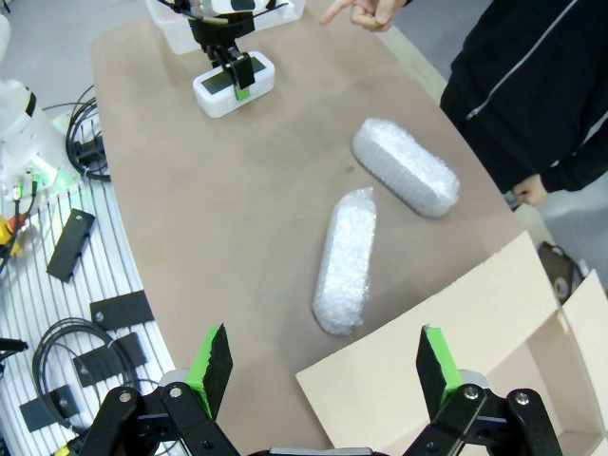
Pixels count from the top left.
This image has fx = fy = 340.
Has pixel [137, 230] got more than 20 centimetres of space between it and the camera? Return a boolean.
Answer: True
Could you tell me how far apart pixel [224, 153] and pixel [151, 230] really are?
Answer: 16.6 centimetres
Between pixel [79, 365] and pixel [137, 230], how far is it?
Answer: 30.4 centimetres
What's the straight distance from pixel [580, 199] over to pixel [121, 172]?
Answer: 244.9 centimetres
